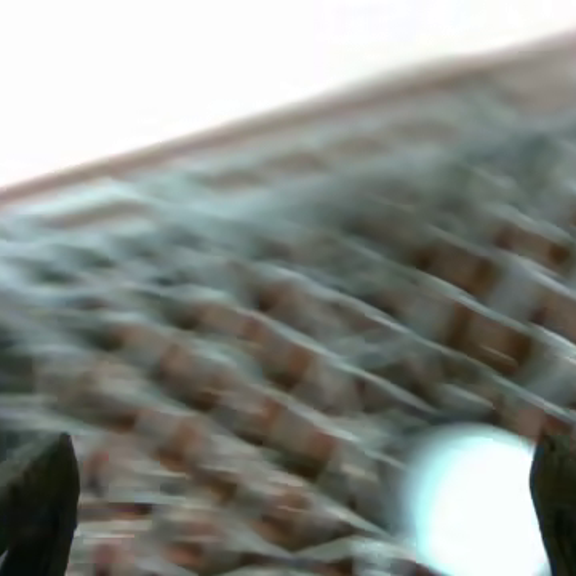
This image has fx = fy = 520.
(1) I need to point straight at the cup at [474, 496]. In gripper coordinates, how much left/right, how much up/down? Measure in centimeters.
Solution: Shift 9 centimeters to the right and 16 centimeters down.
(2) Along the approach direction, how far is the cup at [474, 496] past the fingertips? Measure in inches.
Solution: The cup at [474, 496]: 6 inches.
